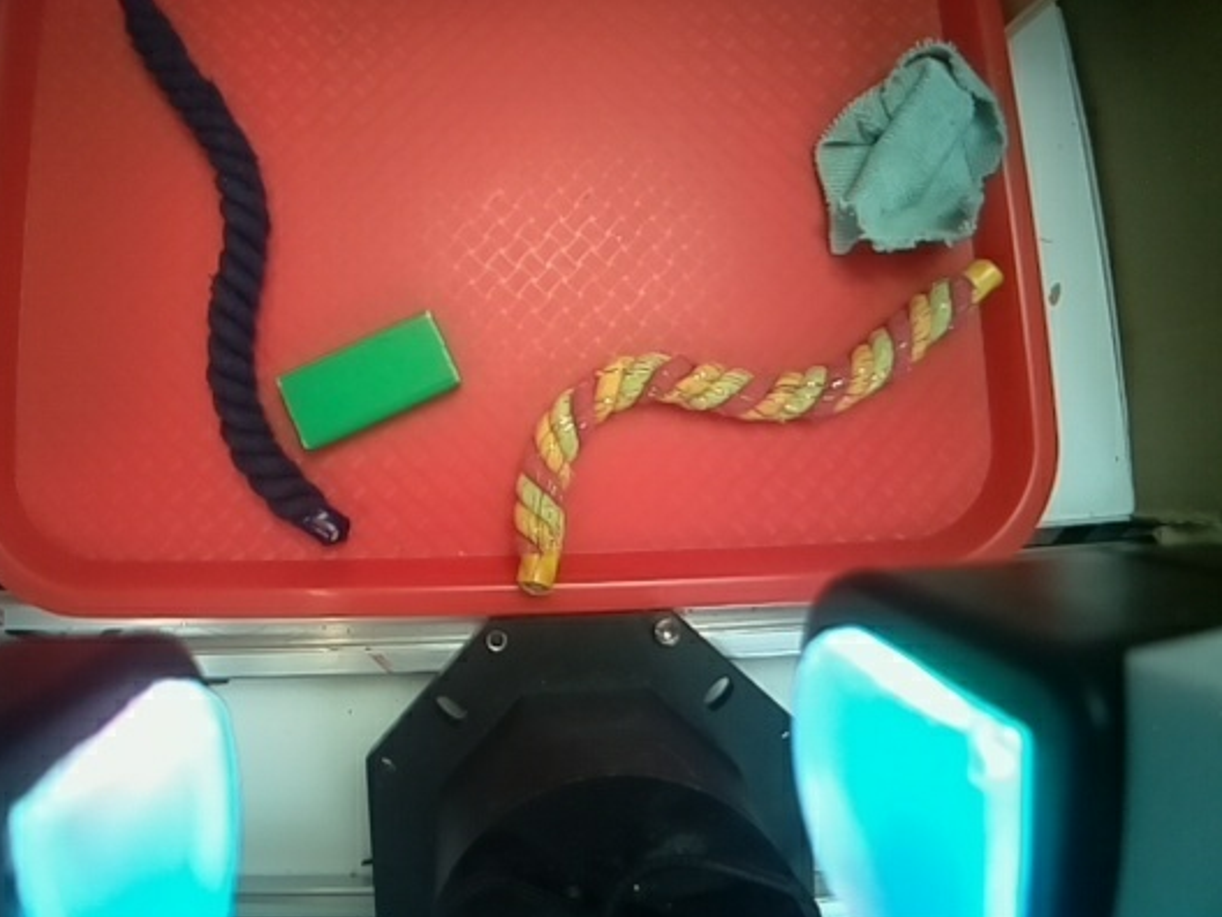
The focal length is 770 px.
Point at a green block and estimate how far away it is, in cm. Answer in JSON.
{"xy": [369, 380], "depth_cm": 26.9}
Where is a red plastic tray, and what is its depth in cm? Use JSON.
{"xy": [514, 575], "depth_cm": 26.1}
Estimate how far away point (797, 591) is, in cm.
26.4
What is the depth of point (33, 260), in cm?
28.2
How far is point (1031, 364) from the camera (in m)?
0.277
